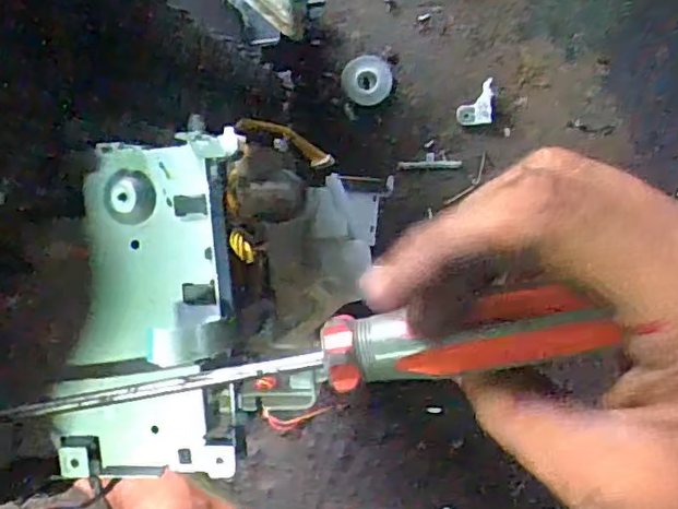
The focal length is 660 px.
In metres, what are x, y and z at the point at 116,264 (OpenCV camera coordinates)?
(-0.072, 0.003, 0.214)

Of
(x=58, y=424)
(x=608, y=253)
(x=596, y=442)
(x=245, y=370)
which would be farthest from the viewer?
(x=58, y=424)

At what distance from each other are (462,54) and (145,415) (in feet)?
1.497

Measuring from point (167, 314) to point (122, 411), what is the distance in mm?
38

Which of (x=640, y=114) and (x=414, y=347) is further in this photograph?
(x=640, y=114)

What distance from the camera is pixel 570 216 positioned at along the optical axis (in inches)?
5.43

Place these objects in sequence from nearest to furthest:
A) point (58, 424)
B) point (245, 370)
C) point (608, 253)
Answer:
1. point (608, 253)
2. point (245, 370)
3. point (58, 424)

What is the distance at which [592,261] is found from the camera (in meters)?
0.139

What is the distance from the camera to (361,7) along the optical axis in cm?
58.7

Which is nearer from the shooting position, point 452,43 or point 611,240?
point 611,240

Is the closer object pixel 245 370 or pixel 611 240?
pixel 611 240

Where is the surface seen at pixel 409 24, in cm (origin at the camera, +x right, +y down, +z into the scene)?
(6.3, -20.3, 58.5)

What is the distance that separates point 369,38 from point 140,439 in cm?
45.3

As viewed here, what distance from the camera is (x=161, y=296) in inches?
8.34

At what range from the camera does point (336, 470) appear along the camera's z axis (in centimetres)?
59.1

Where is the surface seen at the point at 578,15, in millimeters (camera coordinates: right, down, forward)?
(203, -202, 561)

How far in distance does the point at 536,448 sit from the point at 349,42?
0.476 meters

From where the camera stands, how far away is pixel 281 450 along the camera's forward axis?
60.2 cm

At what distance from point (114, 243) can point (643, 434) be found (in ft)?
0.531

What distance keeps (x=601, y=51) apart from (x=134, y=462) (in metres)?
0.515

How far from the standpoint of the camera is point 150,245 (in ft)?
0.691

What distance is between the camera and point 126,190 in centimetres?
20.6

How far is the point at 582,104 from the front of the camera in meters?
0.573
